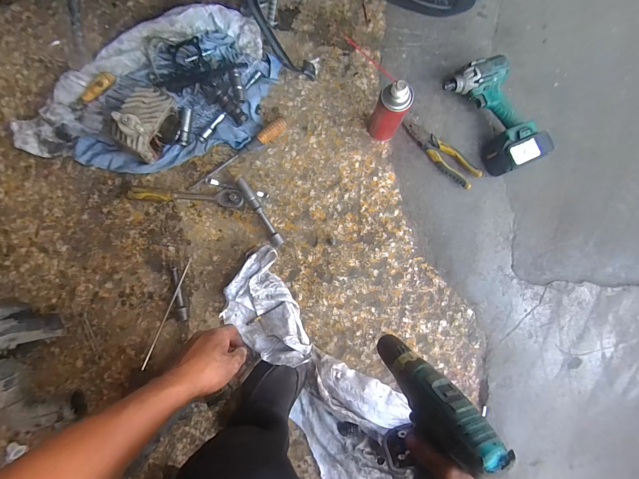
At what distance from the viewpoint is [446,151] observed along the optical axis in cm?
67.8

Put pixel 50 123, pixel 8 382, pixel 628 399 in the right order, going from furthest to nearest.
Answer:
pixel 628 399, pixel 50 123, pixel 8 382

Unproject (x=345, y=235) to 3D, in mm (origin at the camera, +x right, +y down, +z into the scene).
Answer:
(57, -8, 680)

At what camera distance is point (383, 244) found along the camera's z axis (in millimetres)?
677

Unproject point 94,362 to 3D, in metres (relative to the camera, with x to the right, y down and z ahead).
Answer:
(-0.469, 0.257, 0.655)

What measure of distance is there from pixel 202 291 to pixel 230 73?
0.475m

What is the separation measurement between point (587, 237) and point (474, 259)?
29.9 cm

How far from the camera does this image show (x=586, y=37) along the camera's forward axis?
72.0cm

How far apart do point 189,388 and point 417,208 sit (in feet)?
1.760

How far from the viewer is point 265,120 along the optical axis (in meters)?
0.701

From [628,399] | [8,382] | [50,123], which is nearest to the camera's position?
[8,382]

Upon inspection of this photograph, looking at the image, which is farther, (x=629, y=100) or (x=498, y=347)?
(x=629, y=100)

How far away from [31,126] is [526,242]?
1.087 meters

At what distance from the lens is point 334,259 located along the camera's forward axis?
2.219 ft

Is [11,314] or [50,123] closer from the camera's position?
[11,314]

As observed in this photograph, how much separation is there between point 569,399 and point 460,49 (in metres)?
0.812

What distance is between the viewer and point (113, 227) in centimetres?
67.8

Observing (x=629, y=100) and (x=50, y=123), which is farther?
(x=629, y=100)

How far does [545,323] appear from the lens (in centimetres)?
68.2

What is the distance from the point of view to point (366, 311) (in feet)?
2.193

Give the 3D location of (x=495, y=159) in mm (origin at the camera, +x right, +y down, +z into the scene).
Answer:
(371, -168, 662)

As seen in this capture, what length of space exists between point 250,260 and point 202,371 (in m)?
0.275

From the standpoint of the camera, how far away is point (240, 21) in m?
0.677
